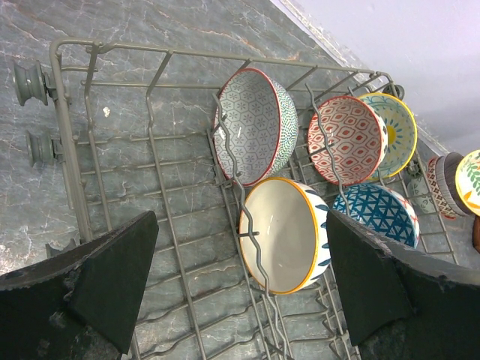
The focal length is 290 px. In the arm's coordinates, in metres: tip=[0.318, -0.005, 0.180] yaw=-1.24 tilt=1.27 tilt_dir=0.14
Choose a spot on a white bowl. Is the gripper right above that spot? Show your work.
White bowl: pixel (281, 234)
Spot straight below the gripper: (149, 248)
Error right in the image ≈ 0.108 m
Error up in the image ≈ 0.013 m
Image right, in the arm's axes = (cos(yaw), sin(yaw)) = (cos(-1.24), sin(-1.24)) = (0.325, -0.946)
Image up, in the arm's axes = (-sin(yaw), cos(yaw)) = (0.946, 0.325)
Move = error right * image right + error up * image up = 0.108 * (0.325, -0.946) + 0.013 * (0.946, 0.325) = (0.047, -0.098) m
New position = tip + move = (0.318, -0.005) + (0.047, -0.098) = (0.365, -0.103) m
Length of the move = sqrt(0.047^2 + (-0.098)^2) = 0.109 m
Lined up (within 0.02 m)? 0.109 >= 0.02, so no
